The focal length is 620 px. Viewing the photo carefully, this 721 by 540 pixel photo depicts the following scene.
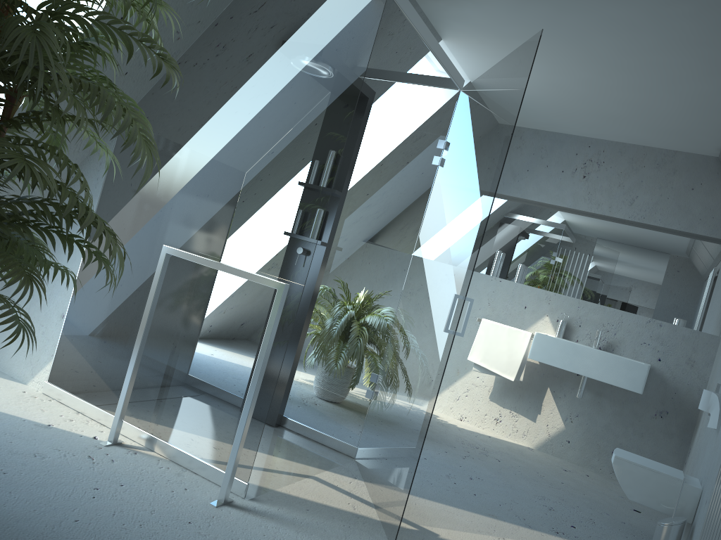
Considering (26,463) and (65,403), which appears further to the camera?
(65,403)

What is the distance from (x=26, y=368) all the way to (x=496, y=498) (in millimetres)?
2495

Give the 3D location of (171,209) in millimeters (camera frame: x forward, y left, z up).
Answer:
(2775, 840, 271)

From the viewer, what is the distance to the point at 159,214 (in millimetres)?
2803

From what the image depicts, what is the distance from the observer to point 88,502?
2.07m

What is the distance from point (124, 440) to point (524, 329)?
332 cm

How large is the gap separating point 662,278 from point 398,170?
2.55 meters

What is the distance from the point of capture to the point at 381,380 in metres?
3.26

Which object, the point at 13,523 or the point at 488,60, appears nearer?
the point at 13,523

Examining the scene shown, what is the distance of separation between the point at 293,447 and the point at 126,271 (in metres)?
1.24

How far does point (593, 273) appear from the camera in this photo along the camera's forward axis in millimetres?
4973

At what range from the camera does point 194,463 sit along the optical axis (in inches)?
101

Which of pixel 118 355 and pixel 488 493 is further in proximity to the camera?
pixel 488 493

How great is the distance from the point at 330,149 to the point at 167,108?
90cm

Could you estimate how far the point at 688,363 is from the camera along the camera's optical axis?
4514mm

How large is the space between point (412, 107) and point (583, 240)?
2291 millimetres

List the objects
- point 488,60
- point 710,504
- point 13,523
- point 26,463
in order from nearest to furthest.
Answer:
point 13,523 < point 26,463 < point 710,504 < point 488,60

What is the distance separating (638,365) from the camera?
4.29 meters

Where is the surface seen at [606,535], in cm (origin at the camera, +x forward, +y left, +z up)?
(327, -129, -139)

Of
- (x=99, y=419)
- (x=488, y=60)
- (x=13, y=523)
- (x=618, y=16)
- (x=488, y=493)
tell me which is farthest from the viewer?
(x=488, y=60)

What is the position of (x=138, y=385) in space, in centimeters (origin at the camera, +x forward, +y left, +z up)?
(274, 97, -51)

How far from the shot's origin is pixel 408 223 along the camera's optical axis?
338cm

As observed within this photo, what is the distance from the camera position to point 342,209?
3556 millimetres
